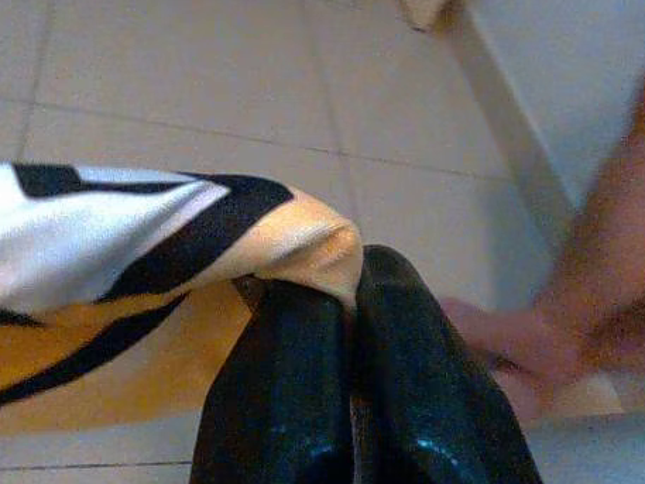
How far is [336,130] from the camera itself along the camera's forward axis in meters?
1.098

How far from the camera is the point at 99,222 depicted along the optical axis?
0.213 ft

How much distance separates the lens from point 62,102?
33.97 inches

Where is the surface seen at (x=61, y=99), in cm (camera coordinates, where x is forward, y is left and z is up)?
(86.3, 40.8, 22.2)

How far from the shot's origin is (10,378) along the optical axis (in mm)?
105

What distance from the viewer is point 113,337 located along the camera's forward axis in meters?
0.103

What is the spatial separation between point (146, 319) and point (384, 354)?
52 millimetres

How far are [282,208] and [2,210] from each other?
33 mm

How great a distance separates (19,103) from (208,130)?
293 millimetres

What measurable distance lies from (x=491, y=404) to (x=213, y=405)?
31mm

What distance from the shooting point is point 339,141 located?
3.542ft

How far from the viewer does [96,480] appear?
1.999 feet

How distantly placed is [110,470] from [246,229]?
64.5 centimetres

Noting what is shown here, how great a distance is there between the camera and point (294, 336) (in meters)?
0.066

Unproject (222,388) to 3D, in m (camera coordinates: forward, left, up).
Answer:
(0.064, 0.011, -0.016)

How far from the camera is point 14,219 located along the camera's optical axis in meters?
0.064

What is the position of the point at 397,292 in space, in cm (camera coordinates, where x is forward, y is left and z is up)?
(7.4, -0.9, -0.7)
